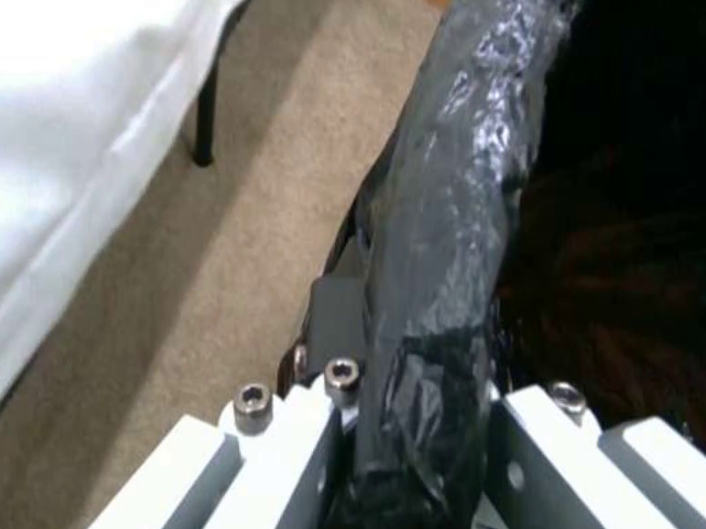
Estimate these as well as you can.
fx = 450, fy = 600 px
[request] Which is closer: the spot at (285, 120), the spot at (150, 243)? Use a full sentence.
[reply] Looking at the spot at (285, 120) and the spot at (150, 243), what sits nearer the lens is the spot at (150, 243).
[request] Which is further into the scene, the spot at (34, 151) or the spot at (165, 216)? Use a full sentence.
[reply] For the spot at (34, 151) versus the spot at (165, 216), the deeper object is the spot at (165, 216).
[request] The spot at (369, 46) or the spot at (226, 363): which one is nearer the camera? Use a full sentence.
[reply] Between the spot at (369, 46) and the spot at (226, 363), the one closer to the camera is the spot at (226, 363).
[request] The spot at (264, 347): less than 20 centimetres from camera?
[reply] No
[request] Find the real distance, not the image one, between the spot at (165, 216) and the spot at (285, 120). Round it. Use a full sentence.
[reply] The distance separating the spot at (165, 216) and the spot at (285, 120) is roughly 24 centimetres.
[request] Let me check the distance from the spot at (264, 347) to the spot at (34, 151). Round it. Use a full sentence.
[reply] From the spot at (264, 347) to the spot at (34, 151) it is 44 centimetres.
[request] distance between the spot at (150, 243) and the spot at (226, 363)? Round it. Use a full sentence.
[reply] The Euclidean distance from the spot at (150, 243) to the spot at (226, 363) measures 16 centimetres.
